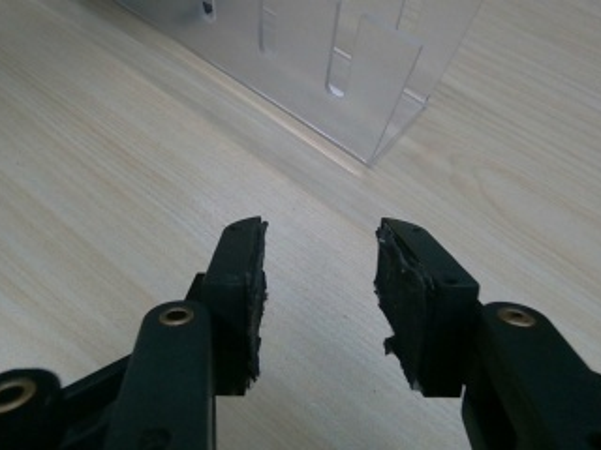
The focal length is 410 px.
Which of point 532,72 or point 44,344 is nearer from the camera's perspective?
point 44,344

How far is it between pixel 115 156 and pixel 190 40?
8.8 centimetres

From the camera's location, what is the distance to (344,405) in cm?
14.4

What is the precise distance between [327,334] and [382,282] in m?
0.062

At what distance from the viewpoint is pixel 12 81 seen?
195 millimetres

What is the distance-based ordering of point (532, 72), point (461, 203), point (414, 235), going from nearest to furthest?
point (414, 235) → point (461, 203) → point (532, 72)

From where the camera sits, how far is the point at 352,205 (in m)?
0.189

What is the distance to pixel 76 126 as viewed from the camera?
18.7 centimetres

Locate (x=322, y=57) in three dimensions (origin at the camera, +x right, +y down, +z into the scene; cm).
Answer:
(0.9, -7.1, 17.3)

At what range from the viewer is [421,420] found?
0.146m

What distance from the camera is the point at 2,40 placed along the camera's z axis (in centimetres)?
21.0

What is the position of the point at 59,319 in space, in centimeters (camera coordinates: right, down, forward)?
(-8.7, 3.4, 14.3)

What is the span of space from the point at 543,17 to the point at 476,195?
0.637 ft

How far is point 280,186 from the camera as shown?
18.8 cm

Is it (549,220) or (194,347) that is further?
(549,220)

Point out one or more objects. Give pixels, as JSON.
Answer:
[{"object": "clear box", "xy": [329, 57]}]

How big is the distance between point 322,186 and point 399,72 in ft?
0.199

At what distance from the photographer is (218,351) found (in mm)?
77
